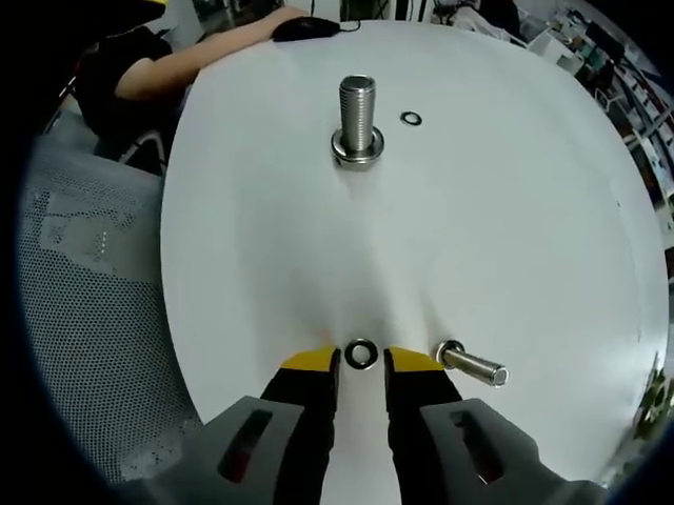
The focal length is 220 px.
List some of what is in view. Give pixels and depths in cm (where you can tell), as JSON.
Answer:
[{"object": "small dark metal ring washer", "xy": [359, 352]}, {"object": "grey mesh chair", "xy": [83, 316]}, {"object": "white round table", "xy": [506, 210], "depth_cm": 14.5}]

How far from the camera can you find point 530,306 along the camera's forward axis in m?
0.126

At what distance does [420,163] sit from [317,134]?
87 mm

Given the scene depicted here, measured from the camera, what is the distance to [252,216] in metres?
0.147

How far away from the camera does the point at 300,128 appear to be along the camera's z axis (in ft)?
0.547

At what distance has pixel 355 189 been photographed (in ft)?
0.492

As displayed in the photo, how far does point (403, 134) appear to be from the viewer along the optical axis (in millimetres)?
163

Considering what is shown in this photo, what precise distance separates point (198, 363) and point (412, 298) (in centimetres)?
16.1

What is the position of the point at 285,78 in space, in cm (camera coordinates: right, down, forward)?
(-7.7, -20.1, 19.2)

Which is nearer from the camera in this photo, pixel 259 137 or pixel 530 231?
pixel 530 231

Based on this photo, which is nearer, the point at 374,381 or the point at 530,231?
the point at 374,381

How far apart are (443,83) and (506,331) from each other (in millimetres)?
258

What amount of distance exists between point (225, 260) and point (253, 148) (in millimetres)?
98

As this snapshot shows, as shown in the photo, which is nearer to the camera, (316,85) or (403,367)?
(403,367)

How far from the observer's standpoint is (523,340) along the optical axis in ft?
0.393

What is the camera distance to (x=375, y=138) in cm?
14.1

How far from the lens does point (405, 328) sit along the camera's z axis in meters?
0.127

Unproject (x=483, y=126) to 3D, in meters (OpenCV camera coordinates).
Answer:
(0.131, -0.125, 0.168)
